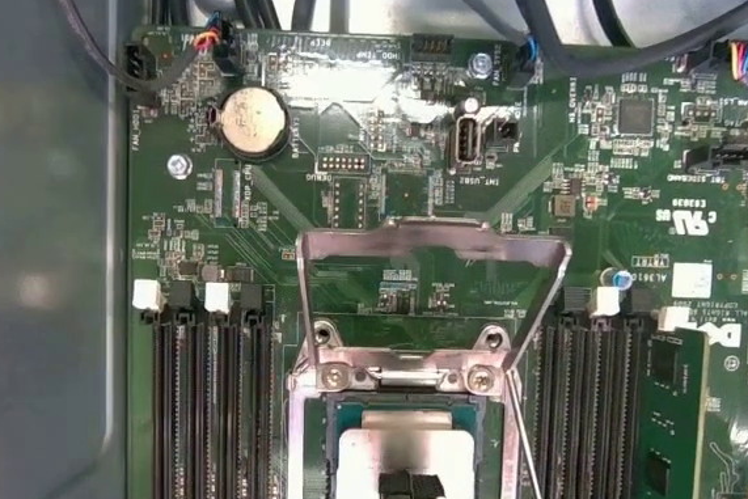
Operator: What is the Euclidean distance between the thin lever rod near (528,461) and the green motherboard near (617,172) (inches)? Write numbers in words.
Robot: four inches
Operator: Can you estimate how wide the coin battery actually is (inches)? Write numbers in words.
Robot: one inch
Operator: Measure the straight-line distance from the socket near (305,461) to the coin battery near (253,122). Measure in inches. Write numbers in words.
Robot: four inches
